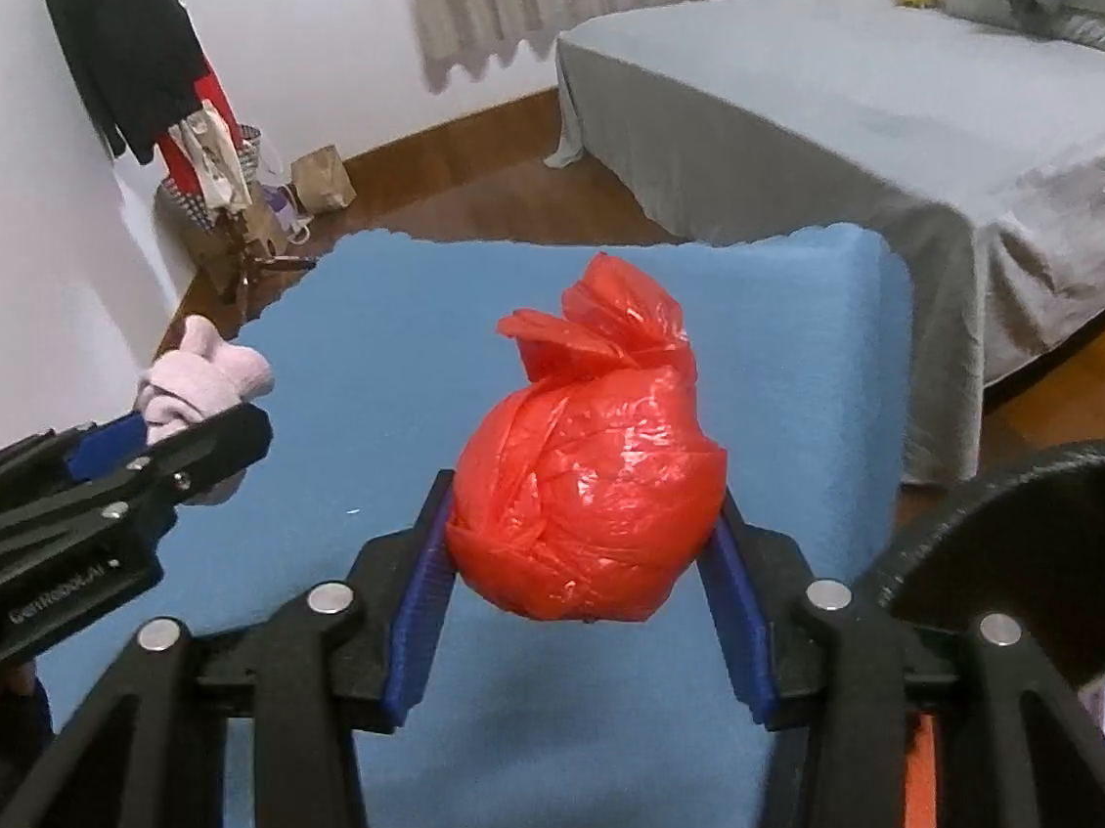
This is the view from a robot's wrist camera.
Input: I'm about to grab the red plastic bag. How wide is it? Answer in centimetres.
Output: 4.9
Input: What distance separates the red plastic bag from the camera? Answer in centimetres.
Output: 10.5
